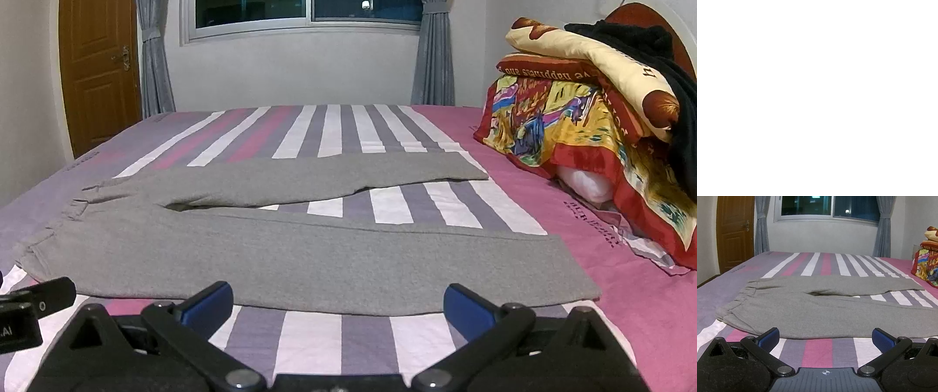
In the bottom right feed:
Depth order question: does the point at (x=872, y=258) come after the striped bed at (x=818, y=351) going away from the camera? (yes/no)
yes
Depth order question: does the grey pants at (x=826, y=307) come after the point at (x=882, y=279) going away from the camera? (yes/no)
no
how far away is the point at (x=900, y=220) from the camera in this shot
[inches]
about 67.5 inches
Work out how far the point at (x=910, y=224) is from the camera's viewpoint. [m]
about 1.558 metres
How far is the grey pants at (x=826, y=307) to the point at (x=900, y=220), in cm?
about 218.4 centimetres
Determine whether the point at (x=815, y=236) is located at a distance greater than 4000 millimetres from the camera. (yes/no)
no
